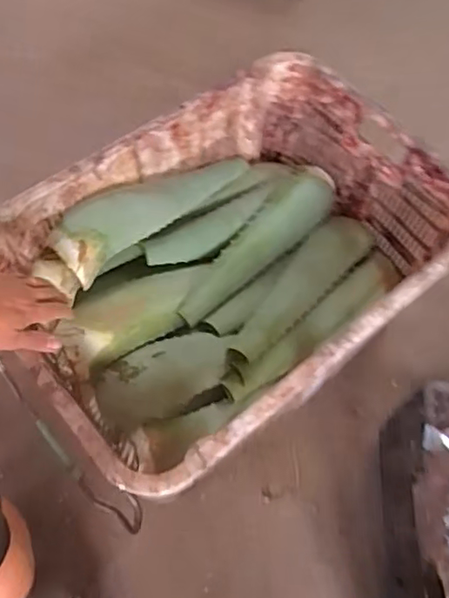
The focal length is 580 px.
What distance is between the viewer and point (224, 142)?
1078 mm

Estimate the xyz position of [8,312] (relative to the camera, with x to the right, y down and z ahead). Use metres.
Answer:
(-0.253, 0.017, 0.662)

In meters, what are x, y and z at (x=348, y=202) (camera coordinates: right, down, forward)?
(0.240, -0.187, 1.150)

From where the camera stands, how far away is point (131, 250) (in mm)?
965

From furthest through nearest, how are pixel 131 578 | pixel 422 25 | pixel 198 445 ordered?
pixel 422 25
pixel 131 578
pixel 198 445

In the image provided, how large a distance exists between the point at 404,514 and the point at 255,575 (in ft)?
0.922

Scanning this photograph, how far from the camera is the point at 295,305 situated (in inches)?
38.03

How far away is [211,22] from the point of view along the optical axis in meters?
1.615

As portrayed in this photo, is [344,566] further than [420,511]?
Yes

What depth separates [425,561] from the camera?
804mm

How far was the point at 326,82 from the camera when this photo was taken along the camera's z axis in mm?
1016

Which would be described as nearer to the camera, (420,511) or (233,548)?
(420,511)

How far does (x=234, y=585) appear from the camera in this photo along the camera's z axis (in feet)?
3.159

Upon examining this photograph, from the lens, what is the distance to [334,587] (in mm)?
969

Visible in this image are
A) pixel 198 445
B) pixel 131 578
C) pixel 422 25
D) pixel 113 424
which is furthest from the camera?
pixel 422 25

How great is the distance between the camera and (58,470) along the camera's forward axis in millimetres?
1026

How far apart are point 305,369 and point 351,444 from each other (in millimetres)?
405

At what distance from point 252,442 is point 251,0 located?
1.277 metres

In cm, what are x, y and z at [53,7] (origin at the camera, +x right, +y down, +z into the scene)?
(-46.9, -79.2, 156.7)

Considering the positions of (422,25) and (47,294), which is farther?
(422,25)

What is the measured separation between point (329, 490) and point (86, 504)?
435 mm

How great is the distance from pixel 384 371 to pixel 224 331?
0.385 meters

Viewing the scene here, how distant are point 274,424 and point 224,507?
0.577 ft
